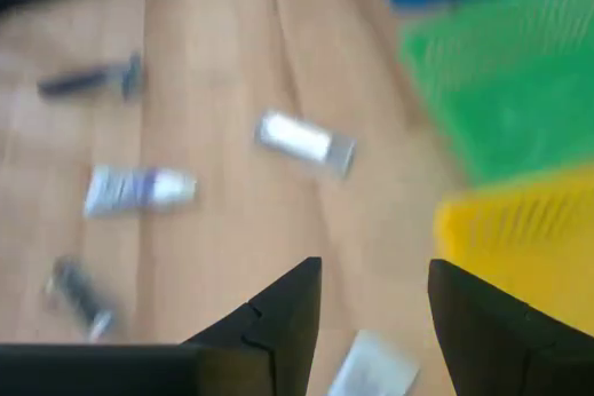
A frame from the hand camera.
Does the toothpaste tube at (125, 189) come after or before the image centre in a right-to-left scan? After
Knock the toothpaste tube at (125, 189) into the foil tube at (287, 135): which way does the foil tube at (287, 135) go on camera, right or left? Right
